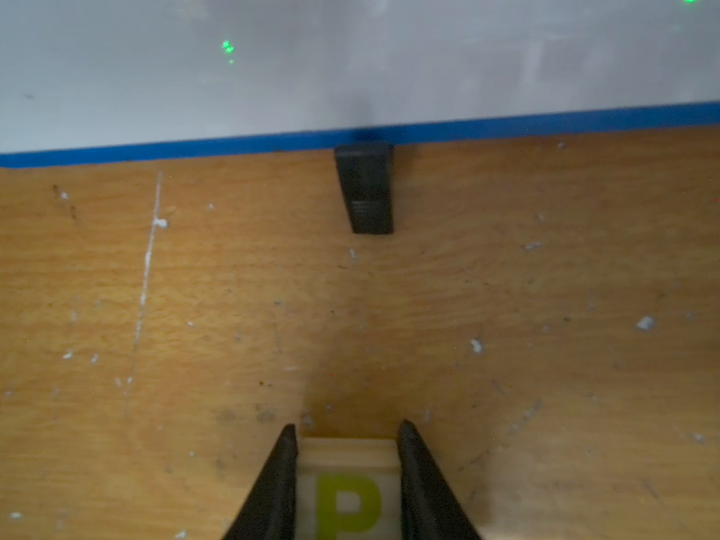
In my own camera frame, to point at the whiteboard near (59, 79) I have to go up.
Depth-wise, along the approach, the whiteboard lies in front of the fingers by 1.6 inches.
